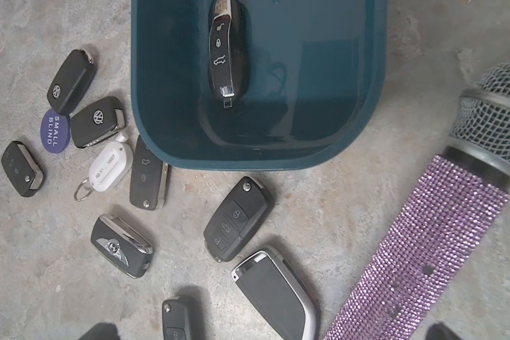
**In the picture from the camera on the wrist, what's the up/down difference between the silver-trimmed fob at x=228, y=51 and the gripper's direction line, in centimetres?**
up by 4.4 centimeters

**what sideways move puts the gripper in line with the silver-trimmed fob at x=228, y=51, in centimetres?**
left by 3.4 centimeters

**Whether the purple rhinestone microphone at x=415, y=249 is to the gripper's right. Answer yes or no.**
yes

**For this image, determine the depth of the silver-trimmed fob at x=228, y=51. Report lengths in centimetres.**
24.8 centimeters

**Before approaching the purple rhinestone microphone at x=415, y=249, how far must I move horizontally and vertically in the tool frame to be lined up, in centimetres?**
right by 7.8 centimeters / down by 3.2 centimeters

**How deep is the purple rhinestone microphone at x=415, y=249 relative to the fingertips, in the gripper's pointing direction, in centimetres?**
7.0 centimeters

